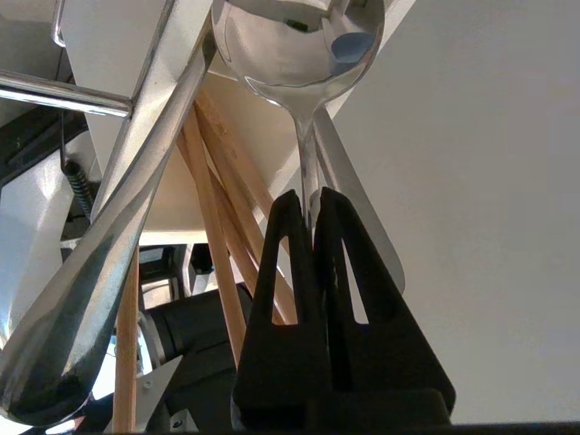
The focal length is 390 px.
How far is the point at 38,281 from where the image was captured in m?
0.621

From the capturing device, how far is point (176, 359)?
428 millimetres

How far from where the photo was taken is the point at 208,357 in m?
0.433

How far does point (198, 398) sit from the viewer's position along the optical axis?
0.394m

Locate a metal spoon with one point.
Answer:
(299, 55)

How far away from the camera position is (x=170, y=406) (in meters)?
0.387

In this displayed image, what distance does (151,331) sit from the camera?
0.471 meters
